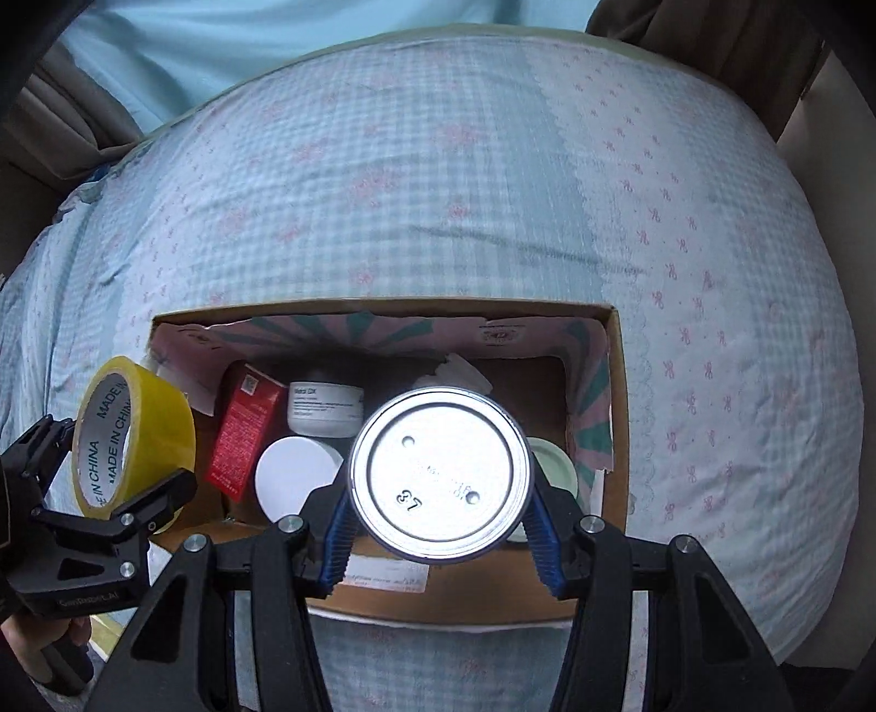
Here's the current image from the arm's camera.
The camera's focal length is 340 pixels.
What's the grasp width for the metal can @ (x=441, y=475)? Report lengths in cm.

I'd say 5.1 centimeters.

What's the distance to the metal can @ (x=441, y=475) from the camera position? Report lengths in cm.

The depth is 8.8 centimeters.

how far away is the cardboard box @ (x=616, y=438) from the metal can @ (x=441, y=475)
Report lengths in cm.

Looks like 10.1 centimeters.

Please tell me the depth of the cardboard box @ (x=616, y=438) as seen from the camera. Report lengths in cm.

Estimated at 14.3 centimeters.

